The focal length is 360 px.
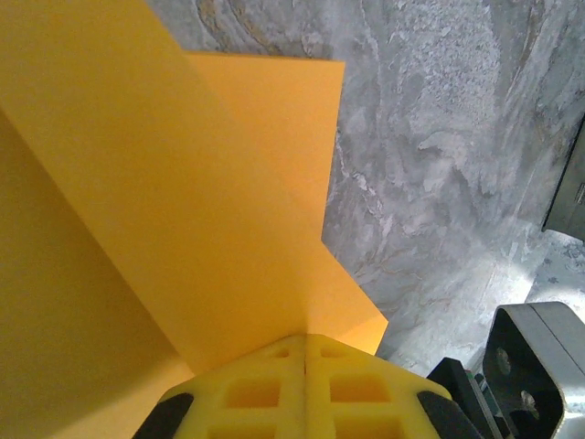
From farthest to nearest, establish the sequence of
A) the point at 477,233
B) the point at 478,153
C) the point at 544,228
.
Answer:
the point at 544,228
the point at 477,233
the point at 478,153

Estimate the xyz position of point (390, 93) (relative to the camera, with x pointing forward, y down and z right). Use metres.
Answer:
(0.112, -0.040, 0.029)

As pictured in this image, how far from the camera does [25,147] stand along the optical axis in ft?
0.158

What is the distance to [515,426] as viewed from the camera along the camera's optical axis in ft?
0.435

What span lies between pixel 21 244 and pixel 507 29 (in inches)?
7.32

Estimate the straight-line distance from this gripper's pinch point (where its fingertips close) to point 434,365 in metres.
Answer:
0.245

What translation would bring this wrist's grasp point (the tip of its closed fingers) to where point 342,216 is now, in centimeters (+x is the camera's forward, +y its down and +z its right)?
(2.6, -3.6, 1.4)

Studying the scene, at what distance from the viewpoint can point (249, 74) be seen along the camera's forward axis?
0.074 meters

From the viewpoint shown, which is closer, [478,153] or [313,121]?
[313,121]

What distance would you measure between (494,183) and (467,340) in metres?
0.198

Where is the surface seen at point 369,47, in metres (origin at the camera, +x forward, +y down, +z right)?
(0.098, -0.047, 0.020)

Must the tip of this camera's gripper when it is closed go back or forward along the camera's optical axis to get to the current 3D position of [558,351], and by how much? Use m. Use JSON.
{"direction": "forward", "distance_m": 0.020}

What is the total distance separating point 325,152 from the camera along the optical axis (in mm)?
99

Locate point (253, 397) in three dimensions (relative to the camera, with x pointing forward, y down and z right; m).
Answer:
(0.071, 0.035, -0.009)

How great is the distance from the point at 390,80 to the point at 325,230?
5.1 cm

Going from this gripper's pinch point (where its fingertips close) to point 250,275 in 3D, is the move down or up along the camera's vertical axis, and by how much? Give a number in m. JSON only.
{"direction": "up", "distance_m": 0.025}

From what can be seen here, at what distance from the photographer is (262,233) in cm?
6.5

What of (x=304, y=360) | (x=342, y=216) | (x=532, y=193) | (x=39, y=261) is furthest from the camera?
(x=532, y=193)

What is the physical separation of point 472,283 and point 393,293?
13.5cm

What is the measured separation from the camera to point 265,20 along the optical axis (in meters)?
0.073

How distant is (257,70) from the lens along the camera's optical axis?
0.075m

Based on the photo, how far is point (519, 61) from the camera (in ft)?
0.576

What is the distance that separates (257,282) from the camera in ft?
0.224

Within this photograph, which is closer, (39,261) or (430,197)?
(39,261)

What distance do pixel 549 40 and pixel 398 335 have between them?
7.16 inches

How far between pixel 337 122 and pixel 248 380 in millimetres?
69
